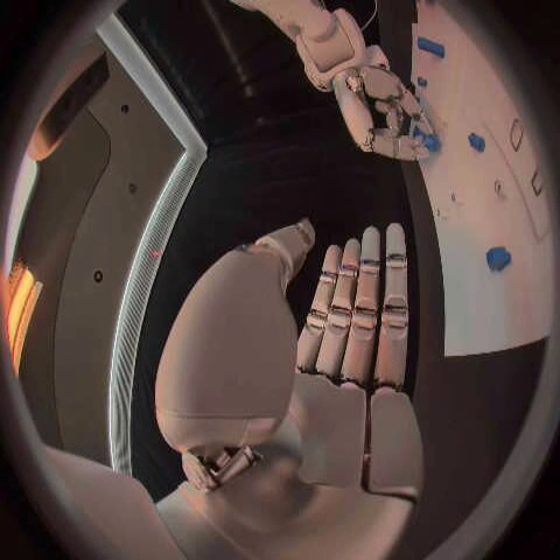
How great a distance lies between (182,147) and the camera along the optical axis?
137.2cm
